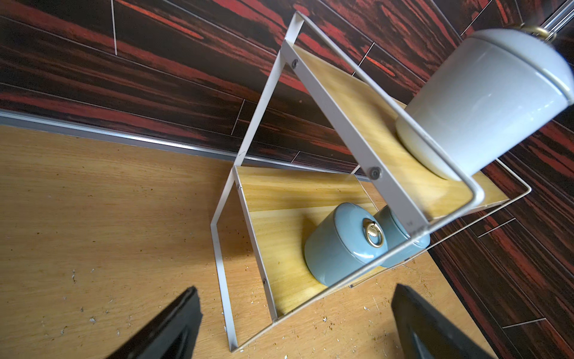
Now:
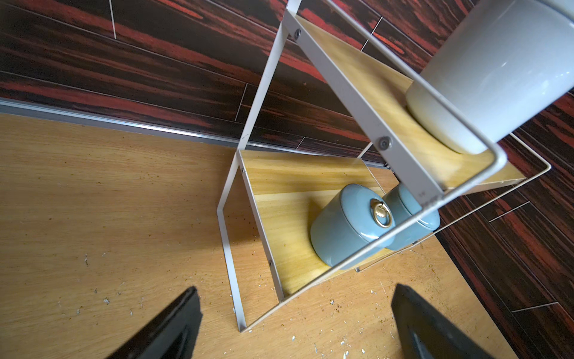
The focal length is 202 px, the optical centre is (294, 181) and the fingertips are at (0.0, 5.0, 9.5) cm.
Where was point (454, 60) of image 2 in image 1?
[439, 95]
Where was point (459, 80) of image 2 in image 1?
[446, 112]
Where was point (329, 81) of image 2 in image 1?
[324, 110]
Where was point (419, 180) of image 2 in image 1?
[407, 210]
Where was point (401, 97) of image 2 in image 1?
[391, 123]
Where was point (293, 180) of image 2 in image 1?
[288, 196]
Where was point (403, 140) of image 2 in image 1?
[392, 170]
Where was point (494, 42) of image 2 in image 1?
[475, 82]
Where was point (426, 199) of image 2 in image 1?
[413, 229]
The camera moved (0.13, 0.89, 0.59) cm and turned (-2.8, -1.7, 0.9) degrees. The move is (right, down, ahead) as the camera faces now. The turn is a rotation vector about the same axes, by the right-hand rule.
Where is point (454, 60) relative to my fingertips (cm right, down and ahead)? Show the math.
Match in image 1: (439, 95)
Lens distortion: small, but non-square pixels can throw off triangulation
Depth by eye ≈ 13.1 cm
Right of the camera ≈ 10.4 cm
Down from the camera ≈ -7.4 cm
Offset = (right, down, depth) - fingertips = (10.4, -7.4, 13.1) - (0.0, 5.0, 9.5) = (10.4, -12.4, 3.6) cm
Between the fingers? no
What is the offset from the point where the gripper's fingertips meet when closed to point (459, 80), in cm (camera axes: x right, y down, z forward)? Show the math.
Match in image 1: (446, 112)
Lens distortion: small, but non-square pixels can throw off triangulation
Depth by eye ≈ 12.9 cm
Right of the camera ≈ 10.6 cm
Down from the camera ≈ -6.1 cm
Offset = (right, down, depth) - fingertips = (10.6, -6.1, 12.9) - (0.0, 5.0, 9.5) = (10.6, -11.1, 3.4) cm
Between the fingers? no
